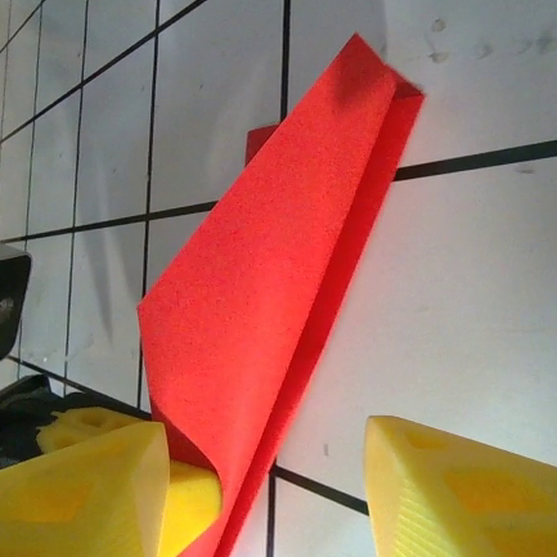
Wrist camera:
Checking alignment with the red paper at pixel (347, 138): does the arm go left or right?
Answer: right
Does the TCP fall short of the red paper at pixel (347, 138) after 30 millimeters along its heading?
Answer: Yep
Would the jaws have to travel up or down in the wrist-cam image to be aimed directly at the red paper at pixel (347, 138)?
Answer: up
